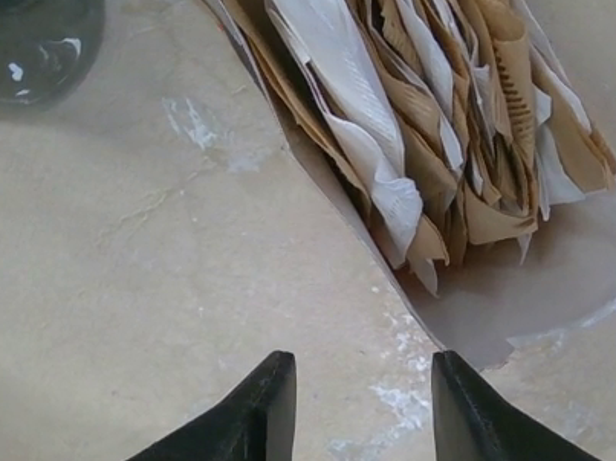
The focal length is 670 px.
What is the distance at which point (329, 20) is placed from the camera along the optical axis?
0.121 m

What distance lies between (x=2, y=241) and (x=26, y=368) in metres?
0.060

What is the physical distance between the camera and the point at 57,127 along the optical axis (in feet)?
0.916

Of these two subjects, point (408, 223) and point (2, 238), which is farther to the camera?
point (2, 238)

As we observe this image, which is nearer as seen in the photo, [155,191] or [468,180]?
[468,180]

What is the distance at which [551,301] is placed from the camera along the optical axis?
6.29 inches

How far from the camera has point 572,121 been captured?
0.132 metres

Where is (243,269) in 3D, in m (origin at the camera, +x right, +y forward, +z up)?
(-0.027, 0.292, -0.017)

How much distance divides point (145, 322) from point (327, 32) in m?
0.209

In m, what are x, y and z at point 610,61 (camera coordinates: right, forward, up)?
(0.120, 0.260, 0.067)

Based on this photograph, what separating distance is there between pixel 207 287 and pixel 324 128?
171mm

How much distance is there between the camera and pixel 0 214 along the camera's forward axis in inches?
11.44

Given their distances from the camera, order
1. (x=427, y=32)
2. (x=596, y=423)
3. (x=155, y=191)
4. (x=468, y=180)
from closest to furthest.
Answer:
(x=427, y=32) → (x=468, y=180) → (x=155, y=191) → (x=596, y=423)

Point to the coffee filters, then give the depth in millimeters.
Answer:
(428,113), 128 millimeters

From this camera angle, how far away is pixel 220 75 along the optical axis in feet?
0.885

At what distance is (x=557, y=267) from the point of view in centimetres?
16.2

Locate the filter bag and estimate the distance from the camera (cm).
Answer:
(566, 274), 16.0 cm

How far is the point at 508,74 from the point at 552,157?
25mm

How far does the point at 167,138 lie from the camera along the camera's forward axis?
27.8 centimetres
